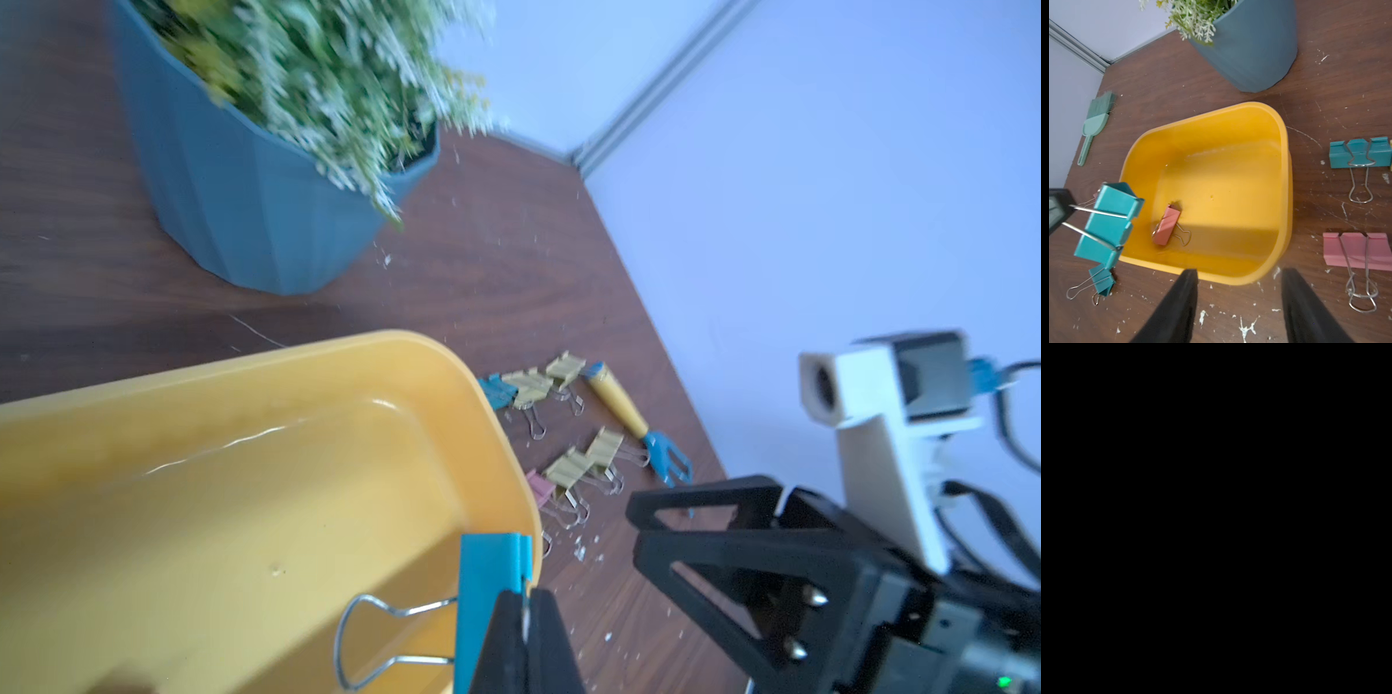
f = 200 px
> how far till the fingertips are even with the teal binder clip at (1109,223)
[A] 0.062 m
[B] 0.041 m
B
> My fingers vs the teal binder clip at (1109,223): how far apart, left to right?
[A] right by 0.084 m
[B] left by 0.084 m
B
